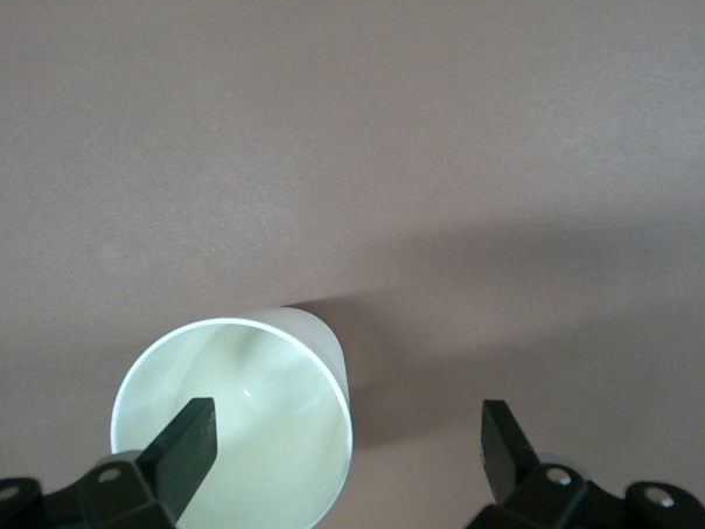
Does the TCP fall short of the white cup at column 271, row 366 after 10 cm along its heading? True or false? false
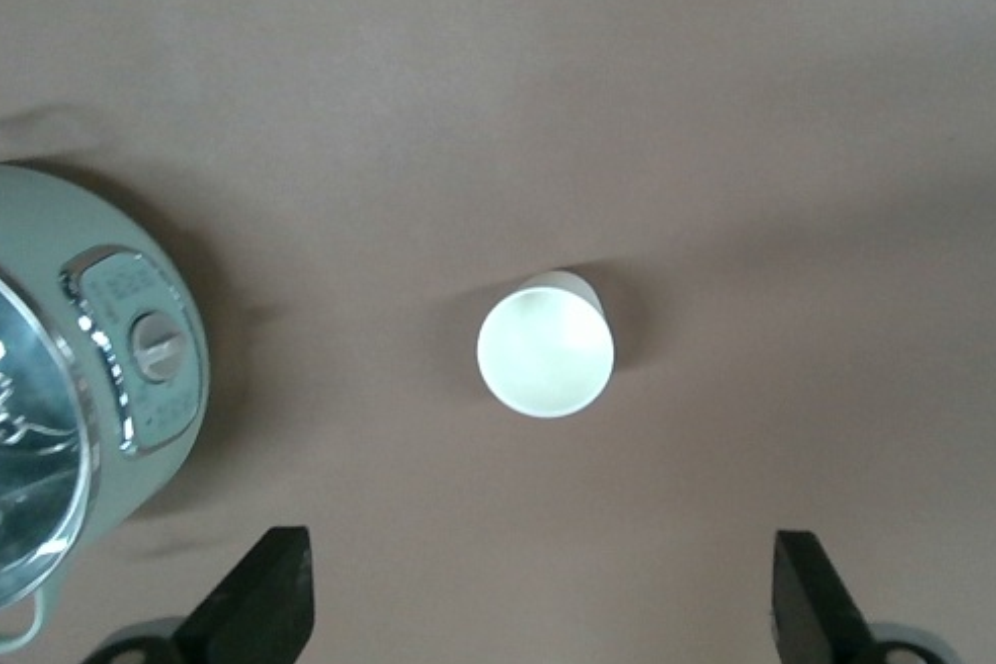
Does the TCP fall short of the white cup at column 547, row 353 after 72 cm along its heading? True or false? false
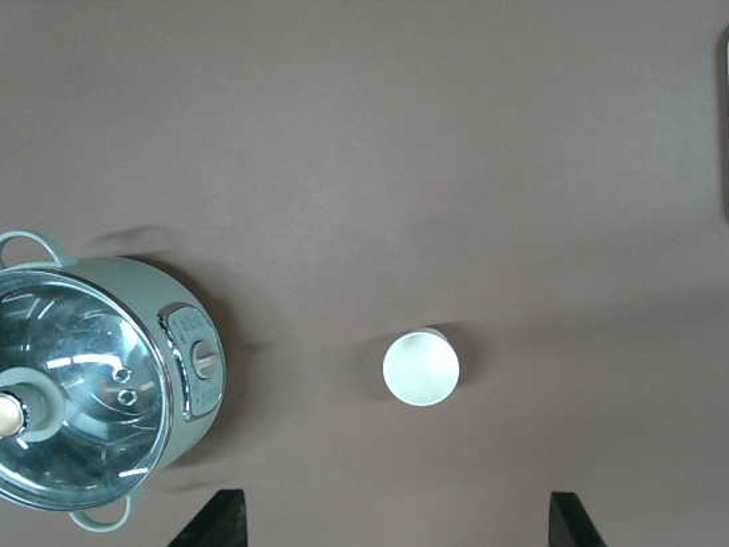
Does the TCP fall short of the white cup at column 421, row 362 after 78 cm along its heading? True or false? false
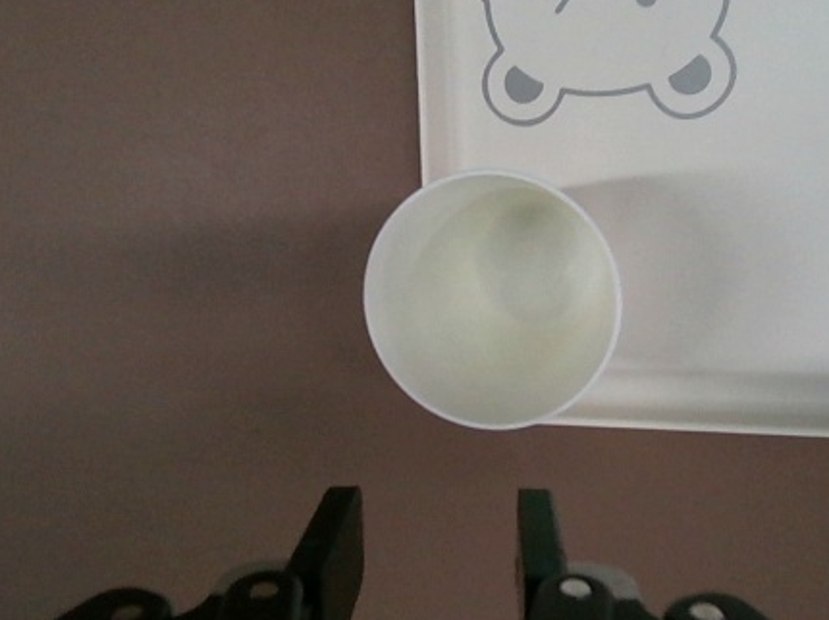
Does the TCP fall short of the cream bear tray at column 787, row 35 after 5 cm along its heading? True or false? true
